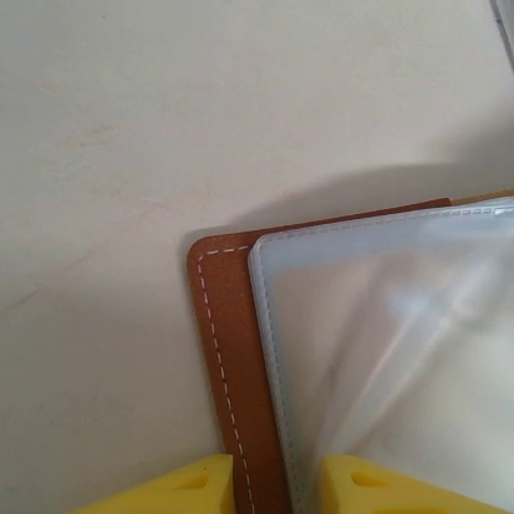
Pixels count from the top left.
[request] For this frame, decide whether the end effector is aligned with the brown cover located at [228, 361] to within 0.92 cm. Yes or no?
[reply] no
